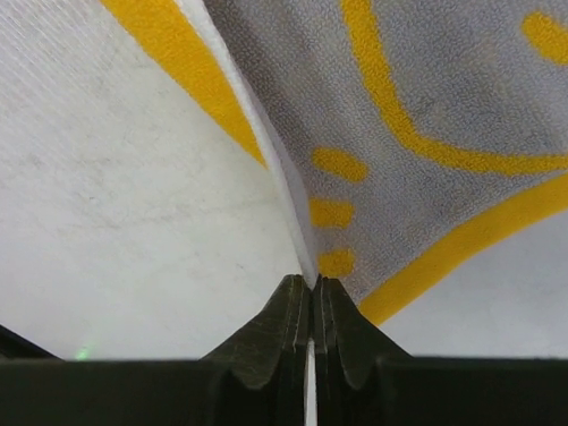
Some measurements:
1. What is the depth value of the spot at column 532, row 391?
a. 3.0 centimetres b. 1.8 centimetres
a.
2. Which lies at the greater depth: the spot at column 561, row 84 or the spot at column 485, row 414?
a. the spot at column 485, row 414 b. the spot at column 561, row 84
b.
3. How far away from the viewer does the spot at column 340, row 79 sit?
a. 13.5 centimetres b. 19.8 centimetres c. 29.0 centimetres
a.
4. Is the spot at column 176, row 162 nearer to the camera than the spot at column 422, row 304, or the other way round?
a. the spot at column 422, row 304 b. the spot at column 176, row 162
b.
5. How far is the spot at column 340, row 79 to the spot at column 422, row 304?
a. 11.5 centimetres b. 6.4 centimetres c. 37.0 centimetres d. 20.6 centimetres
a.
6. Range to the spot at column 123, row 205?
a. 18.2 centimetres b. 55.2 centimetres c. 38.1 centimetres d. 26.3 centimetres
a.
7. Distance, the spot at column 532, row 391 to the spot at column 485, row 414?
0.4 centimetres
